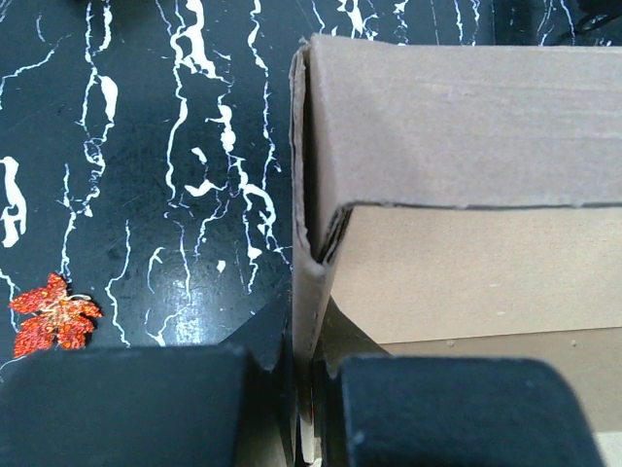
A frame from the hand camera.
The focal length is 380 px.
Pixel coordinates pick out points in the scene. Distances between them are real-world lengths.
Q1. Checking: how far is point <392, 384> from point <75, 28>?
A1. 27.8 centimetres

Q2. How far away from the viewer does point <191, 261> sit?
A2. 22.6 centimetres

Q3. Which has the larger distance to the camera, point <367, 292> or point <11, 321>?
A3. Point <11, 321>

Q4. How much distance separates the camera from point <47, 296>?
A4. 21.4 centimetres

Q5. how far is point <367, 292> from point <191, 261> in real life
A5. 10.9 centimetres

